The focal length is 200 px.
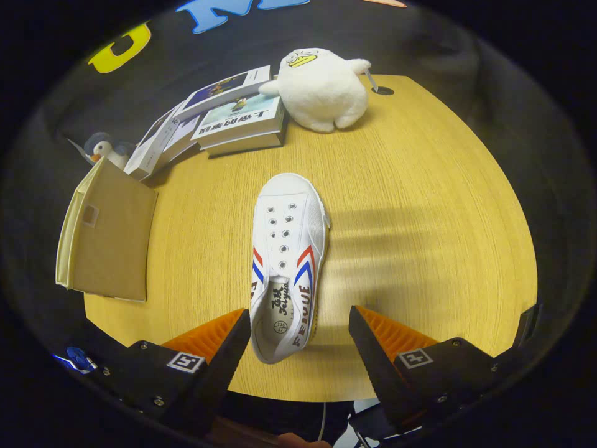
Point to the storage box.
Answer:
(109, 236)

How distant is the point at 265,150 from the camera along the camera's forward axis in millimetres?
351

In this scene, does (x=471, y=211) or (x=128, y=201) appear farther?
(x=128, y=201)

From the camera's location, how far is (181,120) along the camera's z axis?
1.219ft

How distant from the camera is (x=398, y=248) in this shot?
22.4 cm

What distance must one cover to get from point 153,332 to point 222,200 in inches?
12.49

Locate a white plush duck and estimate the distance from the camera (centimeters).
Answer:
[321,87], 23.9 centimeters

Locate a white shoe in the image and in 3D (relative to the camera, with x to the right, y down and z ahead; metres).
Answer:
[286, 261], at (-0.011, 0.043, 0.198)

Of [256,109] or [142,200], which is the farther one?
[142,200]

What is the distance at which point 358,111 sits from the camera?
0.922ft

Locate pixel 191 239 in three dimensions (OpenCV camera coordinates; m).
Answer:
(-0.181, 0.029, 0.310)

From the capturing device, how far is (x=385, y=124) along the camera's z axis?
1.030 ft

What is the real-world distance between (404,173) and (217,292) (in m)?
0.33

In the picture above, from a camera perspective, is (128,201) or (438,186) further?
(128,201)

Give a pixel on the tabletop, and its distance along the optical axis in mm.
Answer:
(423, 205), 237 mm

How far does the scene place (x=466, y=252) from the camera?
195 mm

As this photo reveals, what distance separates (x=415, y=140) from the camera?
0.28 metres

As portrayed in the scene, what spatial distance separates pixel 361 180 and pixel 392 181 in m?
0.04

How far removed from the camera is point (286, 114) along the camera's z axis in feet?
1.20

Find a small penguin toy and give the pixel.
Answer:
(103, 149)

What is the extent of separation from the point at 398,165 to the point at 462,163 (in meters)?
0.13

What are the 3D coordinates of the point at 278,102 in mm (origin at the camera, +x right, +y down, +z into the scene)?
(-35, -245, 297)
